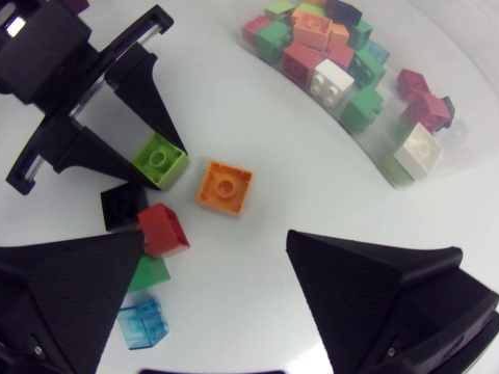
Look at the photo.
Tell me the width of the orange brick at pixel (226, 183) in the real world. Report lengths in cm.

Approx. 3.2 centimeters

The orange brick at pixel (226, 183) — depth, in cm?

Approx. 16.3 centimeters

